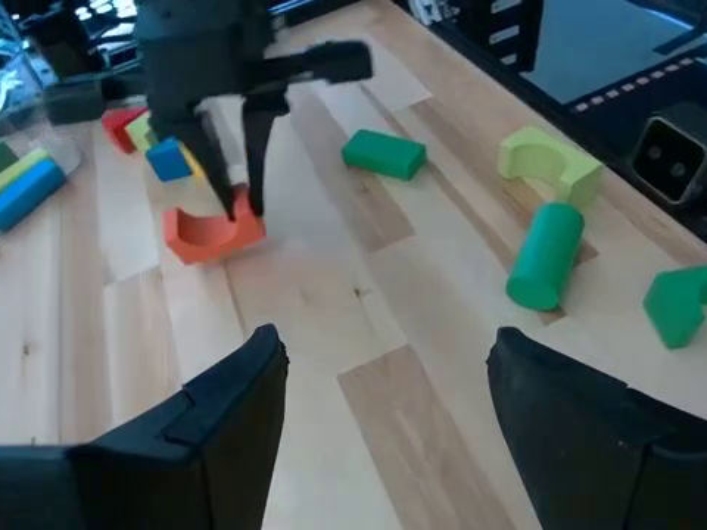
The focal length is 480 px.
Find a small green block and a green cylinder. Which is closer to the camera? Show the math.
Small green block: at (382, 153), depth ≈ 36.1 cm
Green cylinder: at (538, 278), depth ≈ 25.7 cm
Compare the depths: 25.7 < 36.1
Closer to the camera: green cylinder
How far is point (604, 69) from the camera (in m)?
1.711
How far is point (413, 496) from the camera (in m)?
0.225
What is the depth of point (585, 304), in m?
0.270
